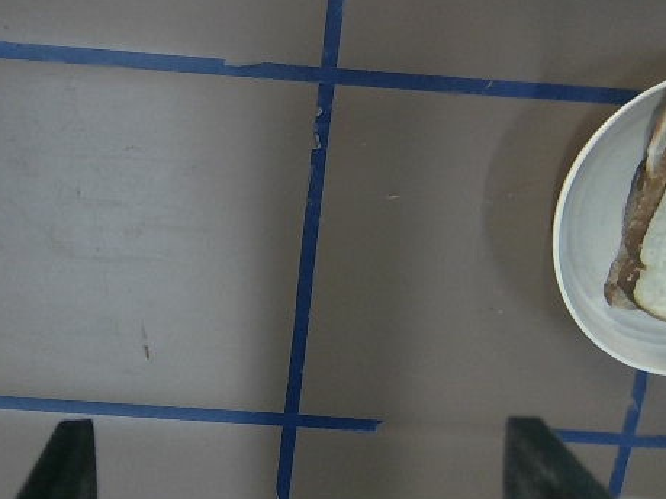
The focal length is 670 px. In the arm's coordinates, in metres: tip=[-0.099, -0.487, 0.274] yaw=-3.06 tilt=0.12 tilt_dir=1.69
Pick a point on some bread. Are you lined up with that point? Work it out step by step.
Bread: pixel (655, 274)
Where the gripper would land: (259, 185)
Error right in the image ~ 0.250 m
Error up in the image ~ -0.054 m
Image right, in the arm's axes = (cos(yaw), sin(yaw)) = (cos(-3.06), sin(-3.06)) = (-0.997, -0.082)
Image up, in the arm's axes = (-sin(yaw), cos(yaw)) = (0.082, -0.997)
Move = error right * image right + error up * image up = 0.250 * (-0.997, -0.082) + (-0.054) * (0.082, -0.997) = (-0.254, 0.033) m
New position = tip + move = (-0.099, -0.487) + (-0.254, 0.033) = (-0.353, -0.454) m
Length of the move = sqrt((-0.254)**2 + 0.033**2) = 0.256 m
Lined up (within 0.02 m)? 0.256 >= 0.02, so no
